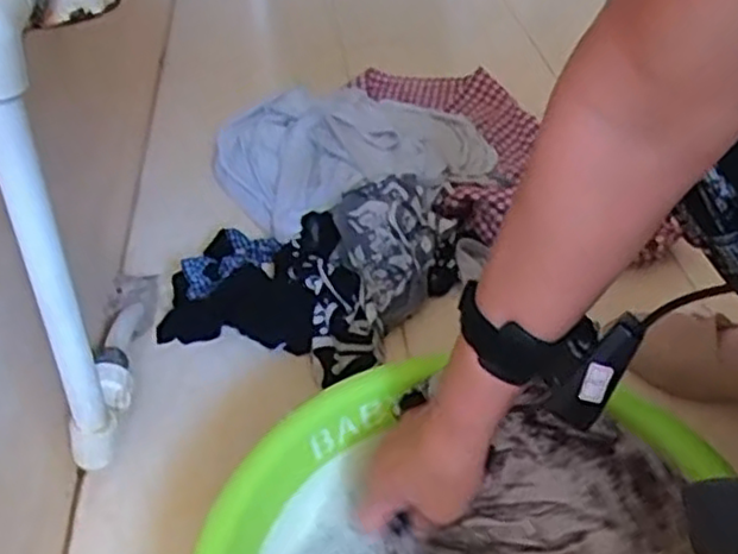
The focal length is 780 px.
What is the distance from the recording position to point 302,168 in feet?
3.156

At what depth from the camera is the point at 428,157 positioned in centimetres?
89.1

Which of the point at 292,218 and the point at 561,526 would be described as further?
the point at 292,218

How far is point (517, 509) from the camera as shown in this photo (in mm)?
483

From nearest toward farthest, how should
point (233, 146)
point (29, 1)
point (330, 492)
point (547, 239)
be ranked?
point (547, 239), point (29, 1), point (330, 492), point (233, 146)

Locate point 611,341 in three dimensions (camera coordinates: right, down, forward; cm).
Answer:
(13.6, 3.6, 44.0)

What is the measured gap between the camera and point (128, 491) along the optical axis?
2.146ft

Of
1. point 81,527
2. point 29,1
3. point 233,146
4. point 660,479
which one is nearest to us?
point 29,1

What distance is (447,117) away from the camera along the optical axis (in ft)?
3.407

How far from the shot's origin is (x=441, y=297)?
0.798 meters

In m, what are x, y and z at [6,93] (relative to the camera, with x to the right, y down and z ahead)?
(-0.192, -0.097, 0.415)

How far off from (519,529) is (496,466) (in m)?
0.040

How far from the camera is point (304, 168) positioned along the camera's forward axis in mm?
961

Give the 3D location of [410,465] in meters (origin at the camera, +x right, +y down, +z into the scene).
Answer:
(0.026, 0.117, 0.486)

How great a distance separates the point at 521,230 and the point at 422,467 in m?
0.164

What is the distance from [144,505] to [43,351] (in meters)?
0.152

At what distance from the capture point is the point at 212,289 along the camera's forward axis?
77.0cm

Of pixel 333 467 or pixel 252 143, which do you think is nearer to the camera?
pixel 333 467

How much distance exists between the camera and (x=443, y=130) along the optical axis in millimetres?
1012

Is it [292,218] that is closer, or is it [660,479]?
[660,479]

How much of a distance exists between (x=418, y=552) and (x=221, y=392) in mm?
275

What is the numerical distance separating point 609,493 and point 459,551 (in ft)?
0.355

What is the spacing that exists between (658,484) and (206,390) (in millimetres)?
423
